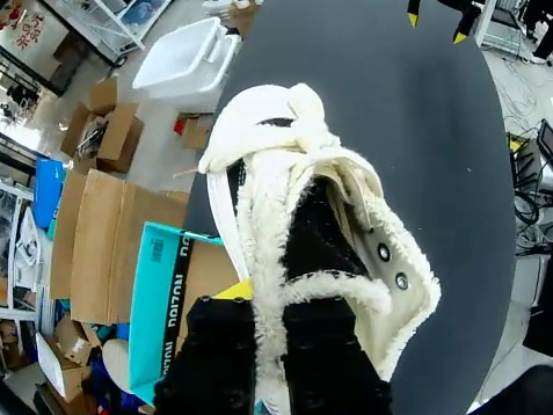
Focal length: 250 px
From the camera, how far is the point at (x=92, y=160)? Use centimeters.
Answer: That's 146.0 cm.
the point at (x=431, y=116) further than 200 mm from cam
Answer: Yes
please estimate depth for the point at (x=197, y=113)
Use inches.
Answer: Approximately 41.8 in.
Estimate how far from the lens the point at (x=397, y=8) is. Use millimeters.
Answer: Maybe 473 mm.
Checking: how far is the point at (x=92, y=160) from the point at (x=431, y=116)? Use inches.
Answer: Somewhere around 79.9 in.
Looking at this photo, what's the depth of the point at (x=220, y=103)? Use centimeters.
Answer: 56.1 cm or so.
